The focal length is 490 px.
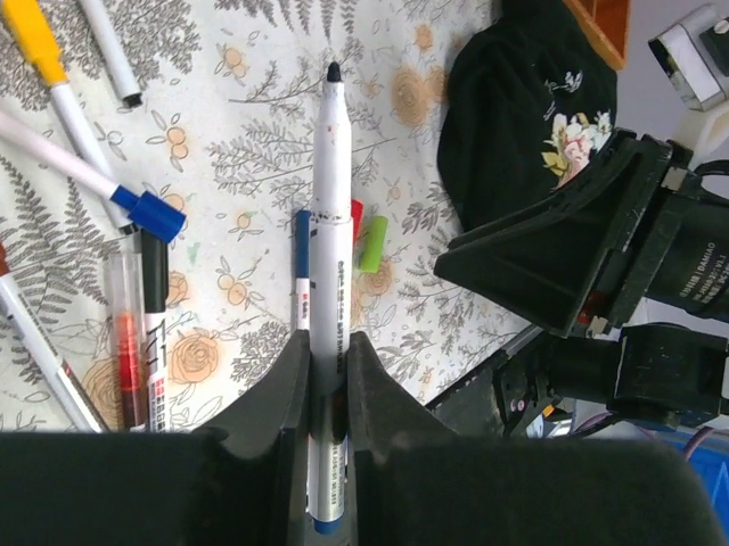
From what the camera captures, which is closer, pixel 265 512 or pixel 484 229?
pixel 265 512

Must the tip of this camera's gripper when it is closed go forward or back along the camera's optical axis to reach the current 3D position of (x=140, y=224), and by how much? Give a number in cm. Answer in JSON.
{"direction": "forward", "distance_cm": 7.5}

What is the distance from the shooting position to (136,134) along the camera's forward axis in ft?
0.781

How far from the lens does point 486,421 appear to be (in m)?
0.450

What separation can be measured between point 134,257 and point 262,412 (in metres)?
0.175

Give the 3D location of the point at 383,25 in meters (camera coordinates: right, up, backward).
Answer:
(0.013, 0.183, -0.362)

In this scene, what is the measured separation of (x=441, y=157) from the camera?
0.402 meters

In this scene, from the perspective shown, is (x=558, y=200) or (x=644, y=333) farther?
(x=644, y=333)

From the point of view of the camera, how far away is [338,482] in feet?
0.397

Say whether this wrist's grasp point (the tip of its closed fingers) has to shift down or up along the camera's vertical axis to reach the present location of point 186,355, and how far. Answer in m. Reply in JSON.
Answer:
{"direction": "down", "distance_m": 0.023}

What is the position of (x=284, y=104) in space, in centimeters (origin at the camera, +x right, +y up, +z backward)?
(-5.0, 10.4, -30.1)

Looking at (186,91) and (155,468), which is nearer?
(155,468)

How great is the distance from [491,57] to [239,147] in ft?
0.785

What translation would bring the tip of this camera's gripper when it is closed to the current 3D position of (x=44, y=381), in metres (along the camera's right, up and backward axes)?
(-0.132, -0.028, -0.061)

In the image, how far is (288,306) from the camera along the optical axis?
0.301 meters

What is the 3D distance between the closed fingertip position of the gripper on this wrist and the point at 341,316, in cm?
3.6

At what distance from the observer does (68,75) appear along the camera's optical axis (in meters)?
0.217

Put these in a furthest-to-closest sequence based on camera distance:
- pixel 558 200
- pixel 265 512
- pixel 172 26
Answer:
pixel 558 200 → pixel 172 26 → pixel 265 512

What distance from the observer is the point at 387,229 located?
36.4 centimetres

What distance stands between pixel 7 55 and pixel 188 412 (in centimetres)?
18.7

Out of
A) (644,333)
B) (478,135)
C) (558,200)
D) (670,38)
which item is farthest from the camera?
(644,333)

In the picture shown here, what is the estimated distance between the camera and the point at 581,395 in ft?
1.577

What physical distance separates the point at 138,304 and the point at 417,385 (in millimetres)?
229

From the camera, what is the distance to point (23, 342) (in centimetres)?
19.8

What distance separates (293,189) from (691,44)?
0.211m

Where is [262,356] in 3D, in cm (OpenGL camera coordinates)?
(-6.1, -5.0, -28.8)

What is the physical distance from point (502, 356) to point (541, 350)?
0.056m
